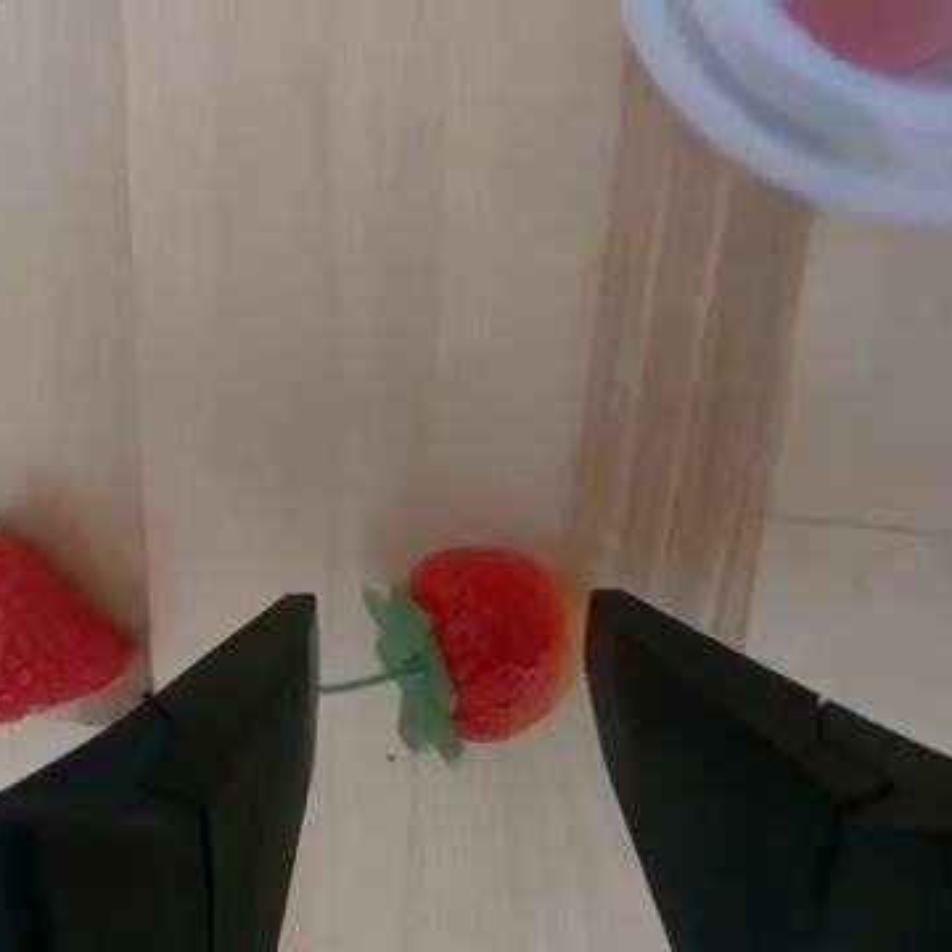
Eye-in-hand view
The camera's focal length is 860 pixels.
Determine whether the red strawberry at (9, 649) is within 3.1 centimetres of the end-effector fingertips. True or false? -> false
